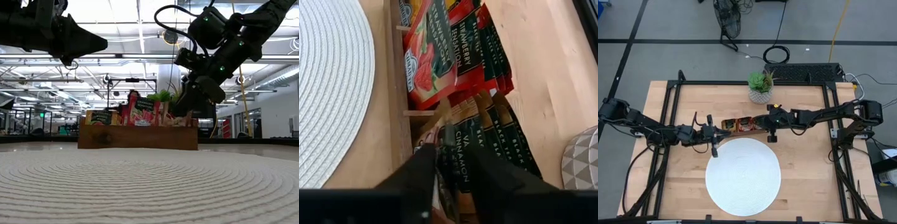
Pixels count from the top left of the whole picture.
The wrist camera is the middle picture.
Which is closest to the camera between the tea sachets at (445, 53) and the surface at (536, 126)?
tea sachets at (445, 53)

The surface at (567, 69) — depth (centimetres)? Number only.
29.9

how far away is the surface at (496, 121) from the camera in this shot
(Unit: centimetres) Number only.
11.6

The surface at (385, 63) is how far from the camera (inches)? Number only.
7.8

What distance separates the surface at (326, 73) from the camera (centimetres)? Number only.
17.1

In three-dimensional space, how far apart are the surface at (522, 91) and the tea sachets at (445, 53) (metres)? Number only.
0.165

